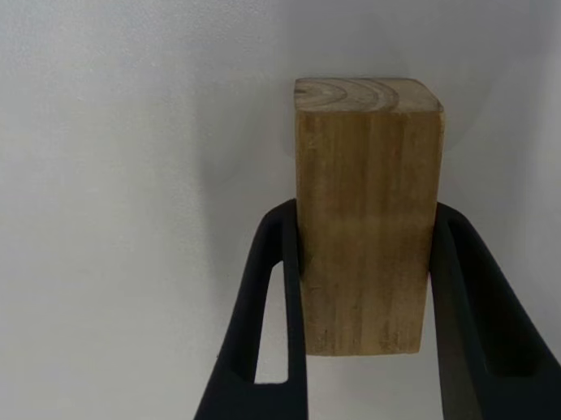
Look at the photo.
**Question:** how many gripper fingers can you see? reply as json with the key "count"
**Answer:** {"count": 2}

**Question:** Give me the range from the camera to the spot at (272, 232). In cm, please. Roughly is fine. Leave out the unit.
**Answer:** 11

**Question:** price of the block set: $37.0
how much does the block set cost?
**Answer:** $37.0

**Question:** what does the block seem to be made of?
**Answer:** wood

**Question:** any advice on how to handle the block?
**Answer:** grip it evenly on both sides

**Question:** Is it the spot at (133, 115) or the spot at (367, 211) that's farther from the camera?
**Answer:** spot at (133, 115)

